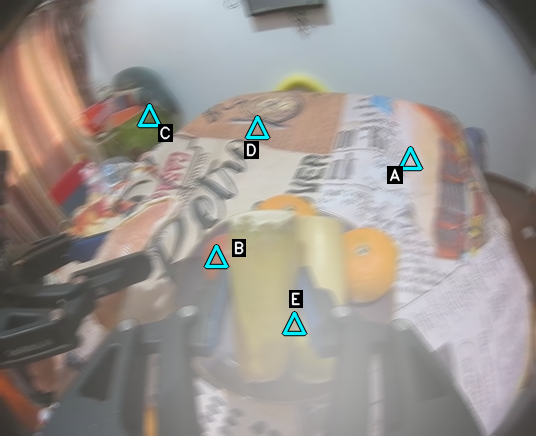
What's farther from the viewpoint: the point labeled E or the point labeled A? point labeled A
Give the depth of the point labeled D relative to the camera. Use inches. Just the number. 14.4
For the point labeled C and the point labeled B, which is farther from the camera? point labeled C
